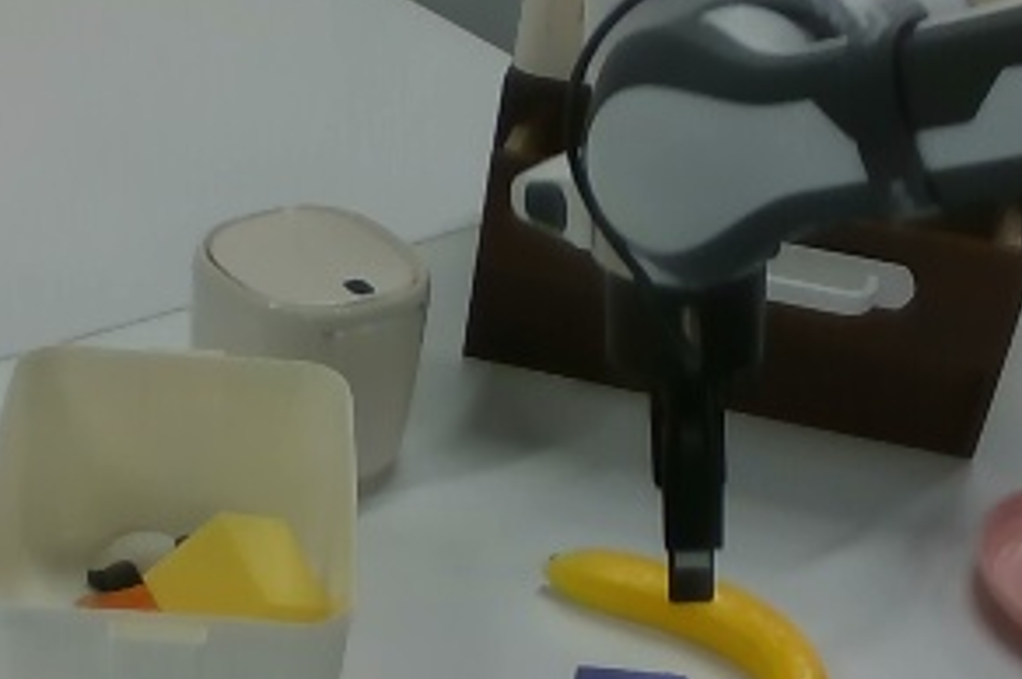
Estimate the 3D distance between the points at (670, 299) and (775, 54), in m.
0.20
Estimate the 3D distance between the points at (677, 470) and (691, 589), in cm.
7.7
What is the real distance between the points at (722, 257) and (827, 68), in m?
0.09
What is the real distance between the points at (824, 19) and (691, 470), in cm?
23.3
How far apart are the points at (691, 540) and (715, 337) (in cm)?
9.5
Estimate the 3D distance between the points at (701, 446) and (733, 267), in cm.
16.3
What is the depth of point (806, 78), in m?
0.76
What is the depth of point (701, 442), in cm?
96.9
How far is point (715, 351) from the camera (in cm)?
97.8
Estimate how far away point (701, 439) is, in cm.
97.0
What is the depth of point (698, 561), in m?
1.02
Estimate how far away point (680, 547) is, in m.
0.99
